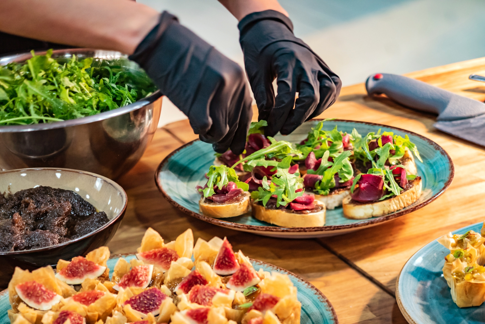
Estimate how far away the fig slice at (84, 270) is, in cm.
86.6
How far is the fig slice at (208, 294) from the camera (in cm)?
83.3
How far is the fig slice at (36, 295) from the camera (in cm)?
83.9
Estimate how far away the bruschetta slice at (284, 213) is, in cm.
101.1
